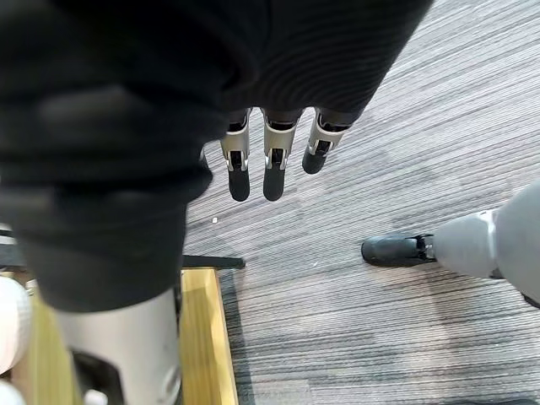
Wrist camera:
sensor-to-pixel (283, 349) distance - 58.0 cm
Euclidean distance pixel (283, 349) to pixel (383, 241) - 33.0 cm
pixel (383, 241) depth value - 51.4 cm
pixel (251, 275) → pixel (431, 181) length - 45.2 cm
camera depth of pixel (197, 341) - 54.7 cm
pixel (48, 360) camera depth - 25.3 cm
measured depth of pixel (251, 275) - 64.6 cm
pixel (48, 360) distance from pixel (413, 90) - 75.7 cm
